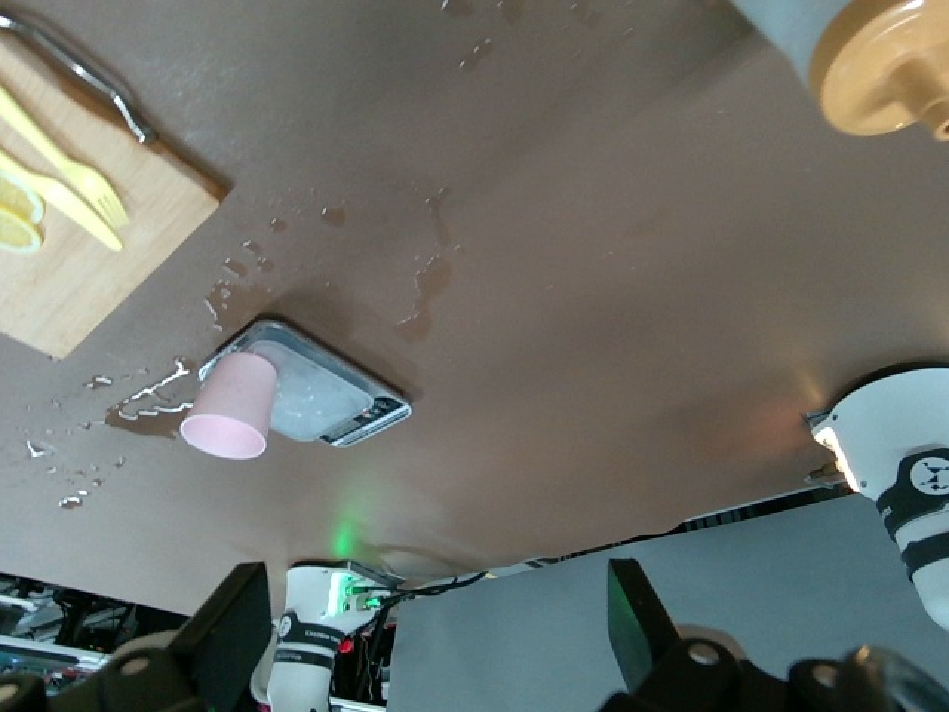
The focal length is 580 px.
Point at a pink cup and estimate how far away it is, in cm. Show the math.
Location: (226, 423)
Edges: (214, 455), (262, 358)
Span in pixels = √((262 − 214)² + (455 − 358)²) = 108 px
True span ≈ 10.1 cm
Depth = focal length × true span ÷ span in pixels = 580 × 10.1 ÷ 108 = 54.2 cm
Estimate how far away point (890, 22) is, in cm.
20.3
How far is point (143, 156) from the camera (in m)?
0.419
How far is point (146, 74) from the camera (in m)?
0.389
